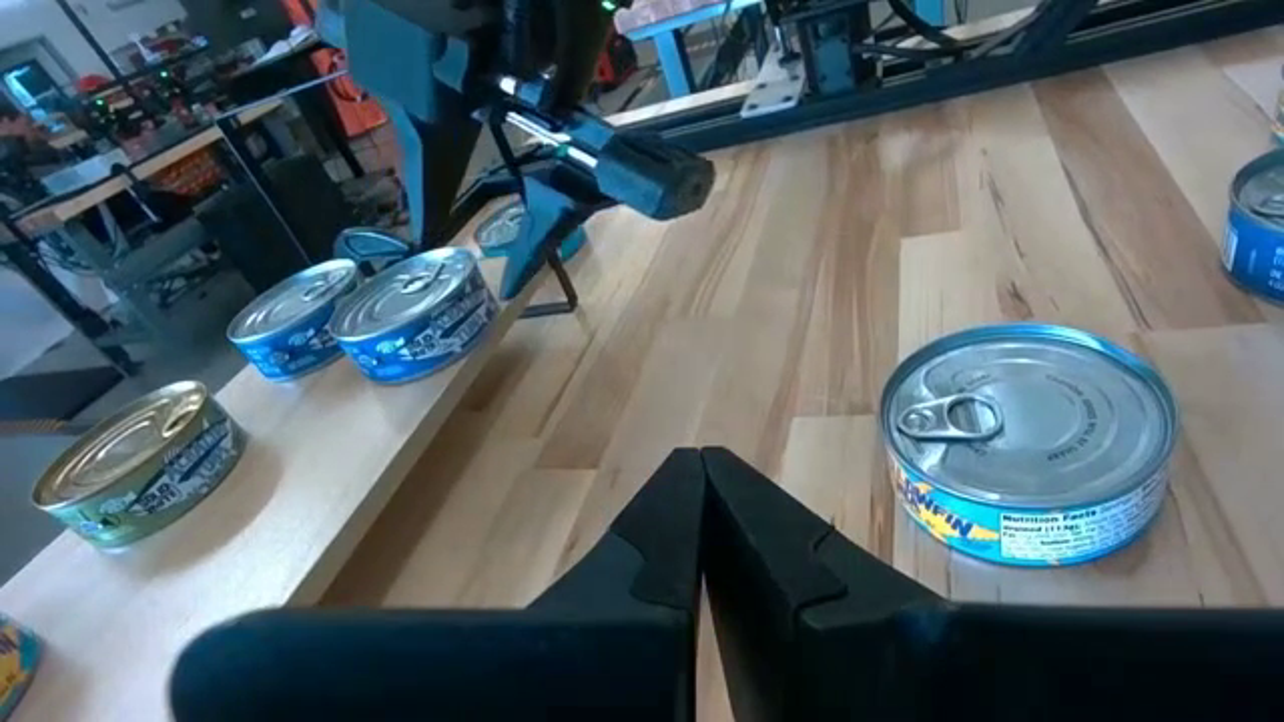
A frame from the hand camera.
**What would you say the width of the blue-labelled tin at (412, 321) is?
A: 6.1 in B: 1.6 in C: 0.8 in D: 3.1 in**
D: 3.1 in

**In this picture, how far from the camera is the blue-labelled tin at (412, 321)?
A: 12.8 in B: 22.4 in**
A: 12.8 in

